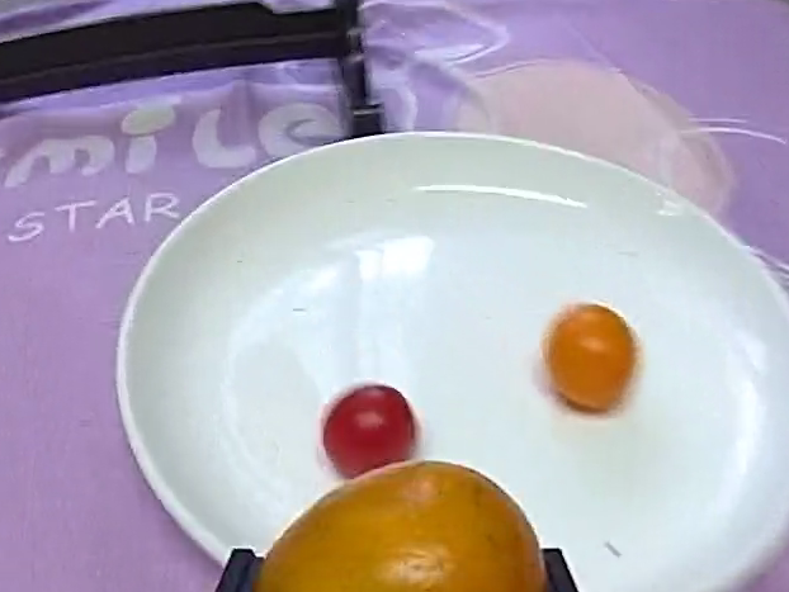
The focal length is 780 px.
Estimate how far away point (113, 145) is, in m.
0.399
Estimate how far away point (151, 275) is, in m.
0.285
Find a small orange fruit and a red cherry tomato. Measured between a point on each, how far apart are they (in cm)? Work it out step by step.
Small orange fruit: at (590, 354), depth: about 26.7 cm
Red cherry tomato: at (367, 422), depth: about 24.4 cm
Gap in the image plane: about 8.0 cm
Depth gap = 26.7 - 24.4 = 2.3 cm
Total distance = sqrt(gap in the image plane^2 + depth gap^2) = sqrt(8.0^2 + 2.3^2) = 8.3 cm
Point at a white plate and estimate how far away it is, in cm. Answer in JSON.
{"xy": [277, 255], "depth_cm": 32.7}
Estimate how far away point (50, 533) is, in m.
0.246
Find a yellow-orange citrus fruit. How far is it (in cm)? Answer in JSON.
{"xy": [401, 585], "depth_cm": 9.4}
